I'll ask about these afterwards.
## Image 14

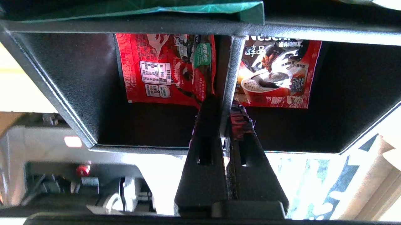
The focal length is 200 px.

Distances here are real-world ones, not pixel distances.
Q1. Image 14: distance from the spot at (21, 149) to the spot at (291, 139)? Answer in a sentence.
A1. Measured in 3D, the distance from the spot at (21, 149) to the spot at (291, 139) is 55.8 centimetres.

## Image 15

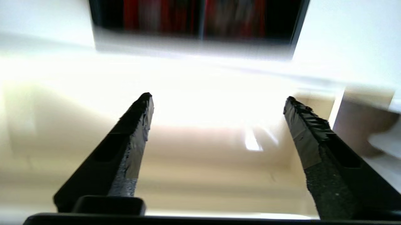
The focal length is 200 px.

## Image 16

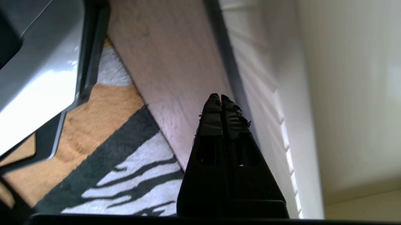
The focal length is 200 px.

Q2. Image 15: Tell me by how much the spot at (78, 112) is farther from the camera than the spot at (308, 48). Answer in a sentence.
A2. The distance from the camera to the spot at (78, 112) minus the distance to the spot at (308, 48) comes out to 12.5 centimetres.

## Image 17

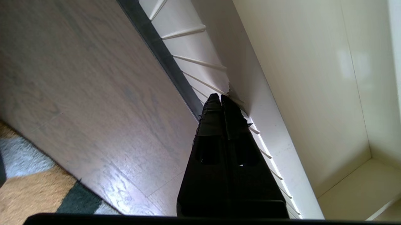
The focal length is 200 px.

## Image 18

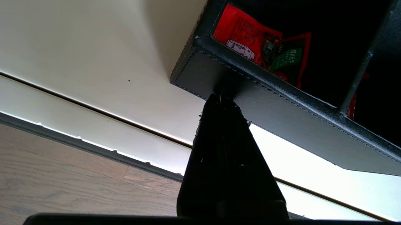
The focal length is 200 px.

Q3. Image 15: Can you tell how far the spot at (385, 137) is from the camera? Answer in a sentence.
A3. From the lens, the spot at (385, 137) is about 71.5 centimetres away.

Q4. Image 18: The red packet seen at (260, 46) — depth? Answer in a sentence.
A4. The z-distance from the camera to the red packet seen at (260, 46) is 15.4 centimetres.

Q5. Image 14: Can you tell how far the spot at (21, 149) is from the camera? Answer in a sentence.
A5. The range from the camera to the spot at (21, 149) is 44.6 centimetres.

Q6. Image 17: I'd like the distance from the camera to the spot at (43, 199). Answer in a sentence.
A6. The z-distance from the camera to the spot at (43, 199) is 49.1 centimetres.

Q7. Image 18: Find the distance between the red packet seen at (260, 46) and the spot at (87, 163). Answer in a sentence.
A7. The distance from the red packet seen at (260, 46) to the spot at (87, 163) is 49.0 centimetres.

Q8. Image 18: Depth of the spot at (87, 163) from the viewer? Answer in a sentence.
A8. The camera sees the spot at (87, 163) at a depth of 48.3 centimetres.

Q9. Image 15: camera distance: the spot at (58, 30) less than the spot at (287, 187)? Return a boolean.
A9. true

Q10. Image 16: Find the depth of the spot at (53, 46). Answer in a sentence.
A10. The picture puts the spot at (53, 46) at a depth of 24.7 centimetres.

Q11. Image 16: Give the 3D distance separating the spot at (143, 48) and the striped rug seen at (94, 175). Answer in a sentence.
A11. distance from the spot at (143, 48) to the striped rug seen at (94, 175) is roughly 44.5 centimetres

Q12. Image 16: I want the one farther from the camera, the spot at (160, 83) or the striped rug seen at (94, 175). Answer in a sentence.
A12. Between the striped rug seen at (94, 175) and the spot at (160, 83), the one that lies farther from the camera is the striped rug seen at (94, 175).

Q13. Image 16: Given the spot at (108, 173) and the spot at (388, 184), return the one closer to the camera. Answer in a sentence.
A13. Depth-wise, of the spot at (108, 173) and the spot at (388, 184), the nearer is the spot at (388, 184).

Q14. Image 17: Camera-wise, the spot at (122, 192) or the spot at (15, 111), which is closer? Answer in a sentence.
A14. Of the spot at (122, 192) and the spot at (15, 111), the camera is closer to the spot at (15, 111).

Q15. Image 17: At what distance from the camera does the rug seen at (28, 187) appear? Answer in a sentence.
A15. The scene depth at the rug seen at (28, 187) is 47.1 centimetres.

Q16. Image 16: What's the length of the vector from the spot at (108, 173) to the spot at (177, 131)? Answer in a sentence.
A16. A straight line from the spot at (108, 173) to the spot at (177, 131) would be 27.3 centimetres long.

